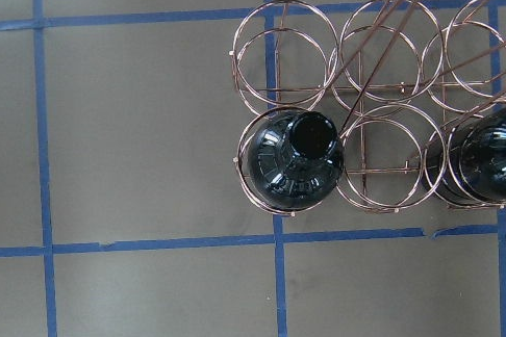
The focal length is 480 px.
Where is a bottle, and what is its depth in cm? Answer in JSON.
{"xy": [296, 152], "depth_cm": 25.6}
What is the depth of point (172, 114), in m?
0.51
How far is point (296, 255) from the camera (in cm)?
51.2
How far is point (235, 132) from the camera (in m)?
0.51
